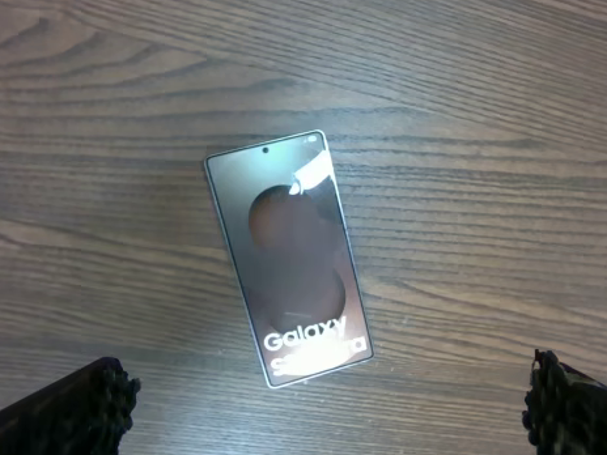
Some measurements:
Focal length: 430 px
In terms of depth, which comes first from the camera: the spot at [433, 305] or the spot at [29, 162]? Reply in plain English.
Between the spot at [29, 162] and the spot at [433, 305], the nearer to the camera turns out to be the spot at [29, 162].
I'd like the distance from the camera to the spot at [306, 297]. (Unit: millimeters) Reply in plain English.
From the lens, the spot at [306, 297] is about 288 mm away.
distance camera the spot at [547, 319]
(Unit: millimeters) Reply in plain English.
The spot at [547, 319] sits 322 mm from the camera.
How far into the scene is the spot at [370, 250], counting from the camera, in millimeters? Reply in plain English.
Relative to the camera, the spot at [370, 250] sits at a depth of 298 mm.
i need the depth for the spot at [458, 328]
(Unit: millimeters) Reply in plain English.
Measured from the camera, the spot at [458, 328] is 314 mm away.
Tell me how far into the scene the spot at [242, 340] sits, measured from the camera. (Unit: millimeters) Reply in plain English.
The z-distance from the camera to the spot at [242, 340] is 296 mm.
